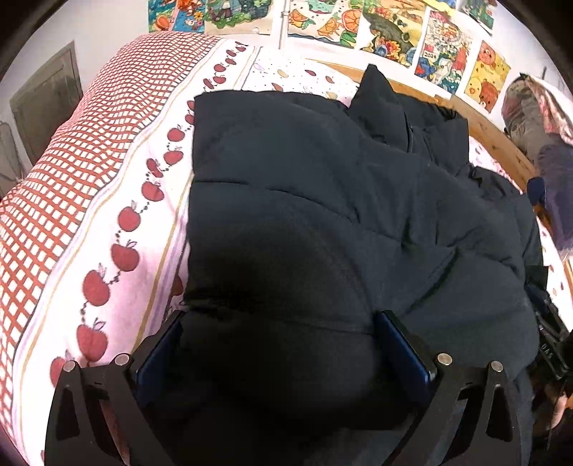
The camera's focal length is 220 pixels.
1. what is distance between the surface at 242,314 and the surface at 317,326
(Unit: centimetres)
Approximately 3.6 centimetres.
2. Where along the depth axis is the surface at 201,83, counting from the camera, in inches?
Approximately 7.5 inches.
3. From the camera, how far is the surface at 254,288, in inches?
Approximately 3.9 inches.
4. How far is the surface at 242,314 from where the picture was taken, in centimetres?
Approximately 10.1 centimetres.
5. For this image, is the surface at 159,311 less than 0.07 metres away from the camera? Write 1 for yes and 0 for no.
0
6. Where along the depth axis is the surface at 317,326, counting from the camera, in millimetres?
Approximately 97 millimetres.
